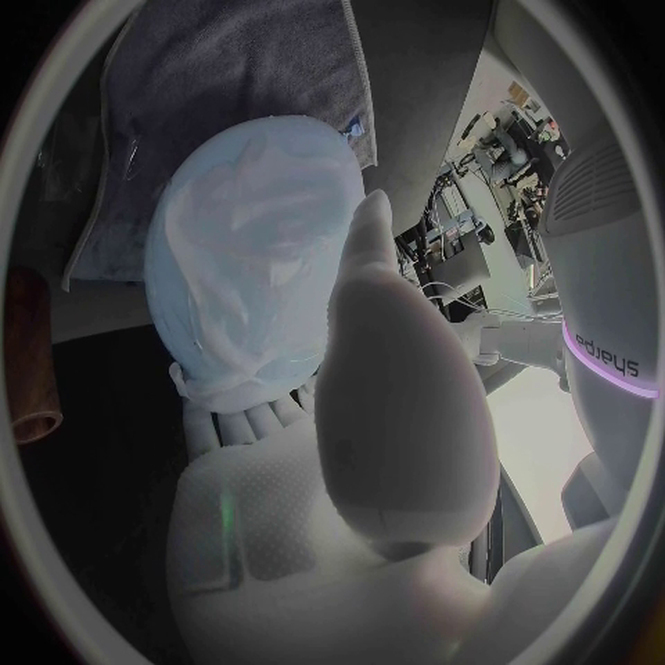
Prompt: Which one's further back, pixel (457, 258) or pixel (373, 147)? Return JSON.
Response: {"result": "pixel (457, 258)"}

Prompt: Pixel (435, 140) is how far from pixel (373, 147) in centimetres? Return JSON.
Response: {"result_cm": 13.7}

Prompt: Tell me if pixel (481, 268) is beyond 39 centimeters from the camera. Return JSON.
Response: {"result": true}

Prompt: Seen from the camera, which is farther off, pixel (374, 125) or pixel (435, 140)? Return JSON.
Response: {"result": "pixel (435, 140)"}

